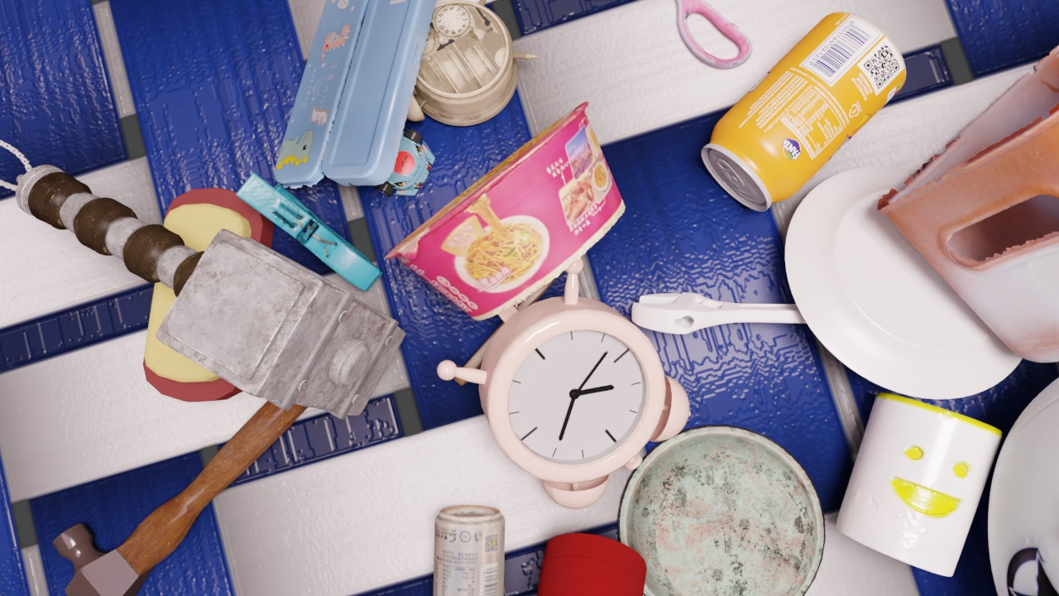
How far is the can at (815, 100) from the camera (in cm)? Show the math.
Edge pixels: (722, 188), (882, 32)
True size across the view ~ 16.8 cm
Size in pixels = sqrt((882 - 722)**2 + (188 - 32)**2) = 223 px
Focal length ~ 760 px
Distance from the camera = focal length * true size / size in pixels = 760 * 16.8 / 223 = 57.3 cm
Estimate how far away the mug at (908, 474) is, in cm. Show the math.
Edge pixels: (942, 408), (892, 558)
True size across the view ~ 11.3 cm
Size in pixels = sqrt((942 - 892)**2 + (558 - 408)**2) = 158 px
Distance from the camera = focal length * true size / size in pixels = 760 * 11.3 / 158 = 54.4 cm
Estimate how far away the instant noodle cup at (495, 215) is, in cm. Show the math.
Edge pixels: (388, 257), (586, 103)
True size across the view ~ 17.9 cm
Size in pixels = sqrt((586 - 388)**2 + (257 - 103)**2) = 251 px
Distance from the camera = focal length * true size / size in pixels = 760 * 17.9 / 251 = 54.2 cm
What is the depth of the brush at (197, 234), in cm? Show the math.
Edge pixels: (224, 189), (192, 402)
True size across the view ~ 17.3 cm
Size in pixels = sqrt((224 - 192)**2 + (402 - 189)**2) = 215 px
Distance from the camera = focal length * true size / size in pixels = 760 * 17.3 / 215 = 61.2 cm
